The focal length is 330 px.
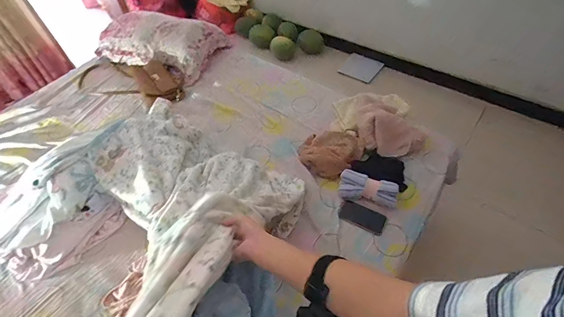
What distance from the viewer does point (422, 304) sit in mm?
299

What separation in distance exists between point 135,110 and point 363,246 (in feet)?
3.86

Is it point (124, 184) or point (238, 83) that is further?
point (238, 83)

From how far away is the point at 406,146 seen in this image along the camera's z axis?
1310 millimetres

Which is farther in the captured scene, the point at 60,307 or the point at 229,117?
the point at 229,117

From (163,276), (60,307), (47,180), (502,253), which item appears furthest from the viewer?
(502,253)

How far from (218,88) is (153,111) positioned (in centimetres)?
33.4

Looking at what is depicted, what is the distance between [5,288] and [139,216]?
1.618 ft

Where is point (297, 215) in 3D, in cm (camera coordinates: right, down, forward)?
(5.3, 19.4, 111.9)

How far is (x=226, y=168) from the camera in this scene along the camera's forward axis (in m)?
1.13

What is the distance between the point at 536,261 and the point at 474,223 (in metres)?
0.27

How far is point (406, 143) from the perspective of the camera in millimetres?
1313

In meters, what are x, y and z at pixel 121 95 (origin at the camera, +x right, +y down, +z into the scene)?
(-0.802, -0.316, 1.636)

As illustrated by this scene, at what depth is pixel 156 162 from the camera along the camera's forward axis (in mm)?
1114

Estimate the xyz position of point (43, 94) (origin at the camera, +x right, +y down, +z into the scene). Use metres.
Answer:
(-1.243, -0.336, 1.706)

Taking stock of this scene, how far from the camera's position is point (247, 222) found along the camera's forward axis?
0.59m

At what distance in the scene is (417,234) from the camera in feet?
3.77

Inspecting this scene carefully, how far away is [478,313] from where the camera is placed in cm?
24.9

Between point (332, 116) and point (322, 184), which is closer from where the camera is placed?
point (322, 184)

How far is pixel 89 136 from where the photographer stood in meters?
1.20

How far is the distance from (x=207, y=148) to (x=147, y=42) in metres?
0.76

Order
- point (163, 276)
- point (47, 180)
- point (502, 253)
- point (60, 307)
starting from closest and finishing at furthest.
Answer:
point (163, 276) → point (60, 307) → point (47, 180) → point (502, 253)

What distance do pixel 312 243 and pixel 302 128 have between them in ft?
1.99
